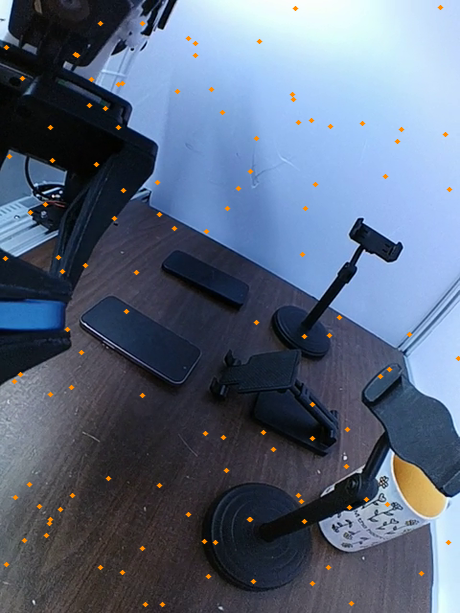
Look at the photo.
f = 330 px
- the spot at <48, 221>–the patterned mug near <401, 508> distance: 59.3 cm
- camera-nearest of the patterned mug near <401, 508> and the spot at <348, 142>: the patterned mug near <401, 508>
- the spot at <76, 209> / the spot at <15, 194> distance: 49.0 cm
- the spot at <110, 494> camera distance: 23.8 cm
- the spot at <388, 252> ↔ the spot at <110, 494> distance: 42.6 cm
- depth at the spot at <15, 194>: 48.0 cm
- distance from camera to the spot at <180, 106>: 59.3 cm
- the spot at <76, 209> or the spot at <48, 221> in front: the spot at <76, 209>
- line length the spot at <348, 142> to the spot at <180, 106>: 35.5 cm
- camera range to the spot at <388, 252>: 39.8 cm
